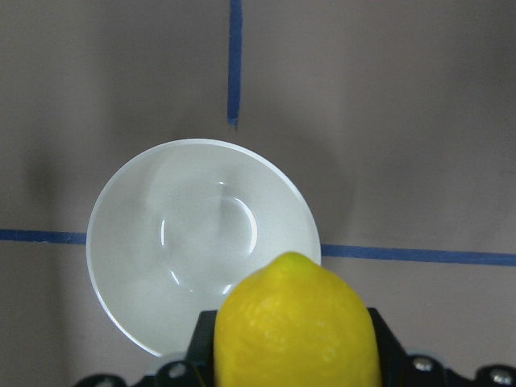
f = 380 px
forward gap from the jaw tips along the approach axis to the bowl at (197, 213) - 15 centimeters.
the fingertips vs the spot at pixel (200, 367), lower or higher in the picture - Higher.
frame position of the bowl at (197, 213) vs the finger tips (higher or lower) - Higher.
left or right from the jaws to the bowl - Left.
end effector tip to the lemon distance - 4 centimeters.
